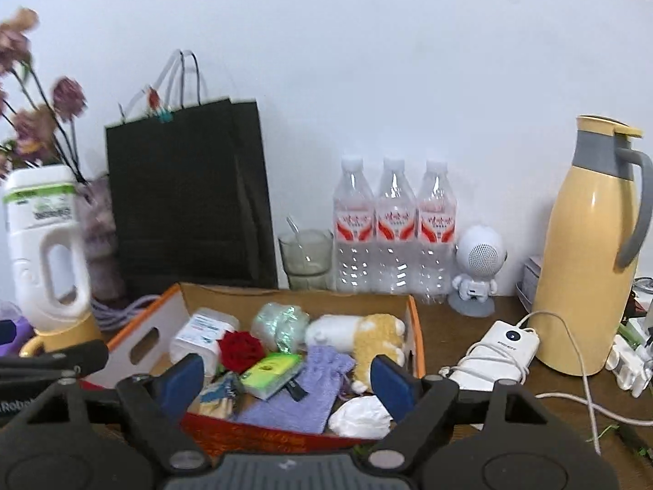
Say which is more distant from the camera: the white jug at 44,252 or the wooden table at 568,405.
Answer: The white jug sits farther back.
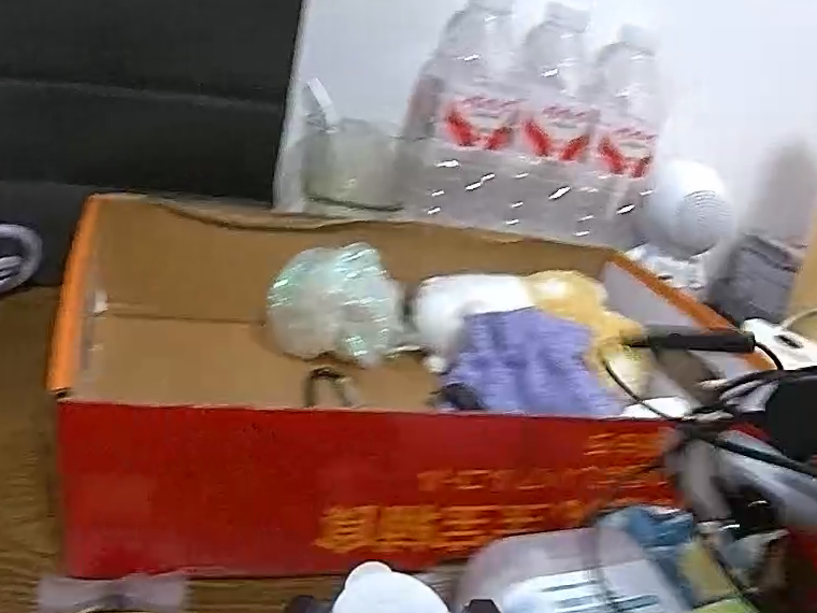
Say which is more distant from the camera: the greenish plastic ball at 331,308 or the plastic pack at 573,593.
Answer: The greenish plastic ball sits farther back.
